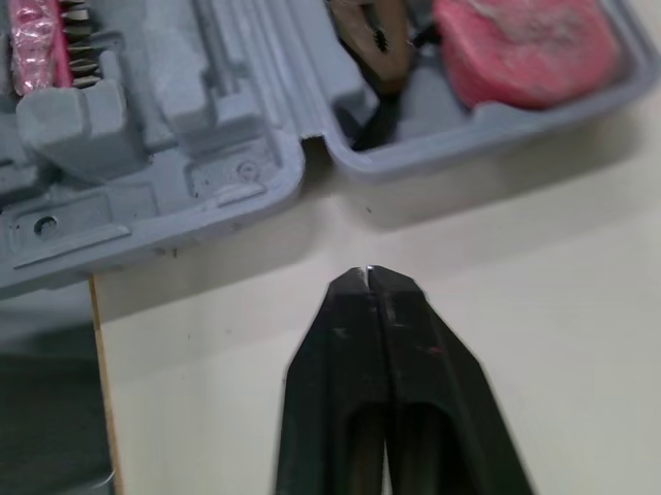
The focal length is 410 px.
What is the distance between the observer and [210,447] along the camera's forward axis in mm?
122

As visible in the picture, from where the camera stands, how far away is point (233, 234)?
136 mm

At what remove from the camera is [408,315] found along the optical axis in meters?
0.070

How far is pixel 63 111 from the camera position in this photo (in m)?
0.133

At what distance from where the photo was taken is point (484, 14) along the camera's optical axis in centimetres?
14.2

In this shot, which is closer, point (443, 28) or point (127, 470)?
point (127, 470)

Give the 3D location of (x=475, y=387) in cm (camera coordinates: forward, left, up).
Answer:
(6.1, -2.2, -2.1)

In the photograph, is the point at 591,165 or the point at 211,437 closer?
the point at 211,437

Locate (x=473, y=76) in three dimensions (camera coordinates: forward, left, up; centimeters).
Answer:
(13.7, -4.8, 5.8)

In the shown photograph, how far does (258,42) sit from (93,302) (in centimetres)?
10.5

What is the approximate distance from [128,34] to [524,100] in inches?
5.68

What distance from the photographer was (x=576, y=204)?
14.2 centimetres

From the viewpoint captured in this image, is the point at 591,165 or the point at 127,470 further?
the point at 591,165

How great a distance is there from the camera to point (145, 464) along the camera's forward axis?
0.121m

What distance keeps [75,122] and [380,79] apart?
0.103 metres

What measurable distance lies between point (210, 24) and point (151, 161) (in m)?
0.056

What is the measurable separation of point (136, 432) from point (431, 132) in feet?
0.447

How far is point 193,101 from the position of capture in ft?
0.447

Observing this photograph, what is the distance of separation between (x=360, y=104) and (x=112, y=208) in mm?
92

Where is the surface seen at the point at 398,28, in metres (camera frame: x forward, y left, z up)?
(0.145, -0.024, 0.079)

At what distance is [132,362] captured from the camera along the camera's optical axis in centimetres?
12.8
